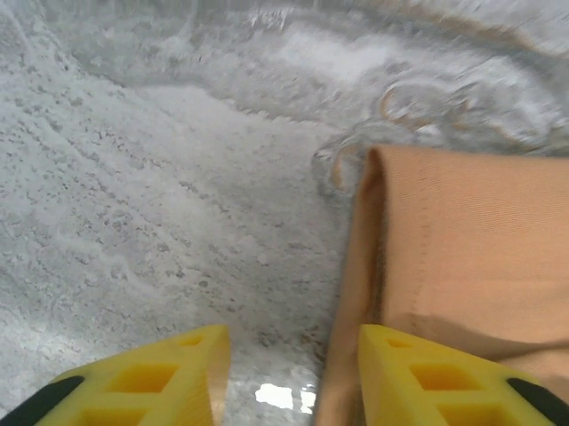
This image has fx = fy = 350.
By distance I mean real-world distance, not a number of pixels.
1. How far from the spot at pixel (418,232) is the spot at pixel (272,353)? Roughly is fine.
distance from the spot at pixel (272,353) to the spot at pixel (418,232) is roughly 6 centimetres
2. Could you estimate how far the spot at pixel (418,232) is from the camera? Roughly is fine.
Relative to the camera, the spot at pixel (418,232) sits at a depth of 10 centimetres.
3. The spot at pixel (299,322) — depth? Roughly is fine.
The camera sees the spot at pixel (299,322) at a depth of 11 centimetres.
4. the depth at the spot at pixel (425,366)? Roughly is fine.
The spot at pixel (425,366) appears at a camera distance of 7 centimetres.
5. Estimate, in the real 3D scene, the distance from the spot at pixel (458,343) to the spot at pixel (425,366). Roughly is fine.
Measured in 3D, the distance from the spot at pixel (458,343) to the spot at pixel (425,366) is 4 centimetres.
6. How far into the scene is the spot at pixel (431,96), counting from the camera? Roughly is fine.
The spot at pixel (431,96) has a depth from the camera of 11 centimetres.
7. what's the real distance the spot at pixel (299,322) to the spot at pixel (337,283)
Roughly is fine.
In the real scene, the spot at pixel (299,322) and the spot at pixel (337,283) are separated by 2 centimetres, point to point.
